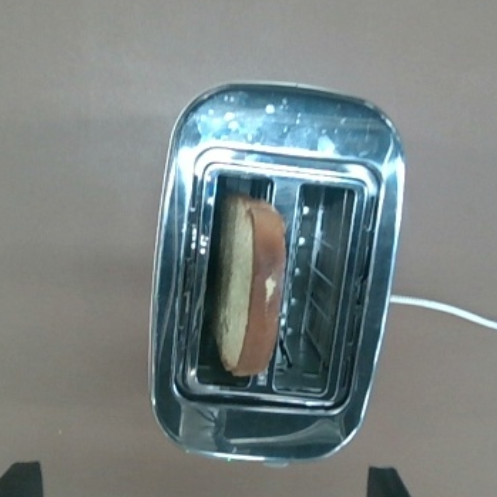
Measure the width of the toaster from the image.
Answer:
Roughly 15.5 centimetres.
How long is the toaster?
Answer:
Around 24.9 centimetres long.
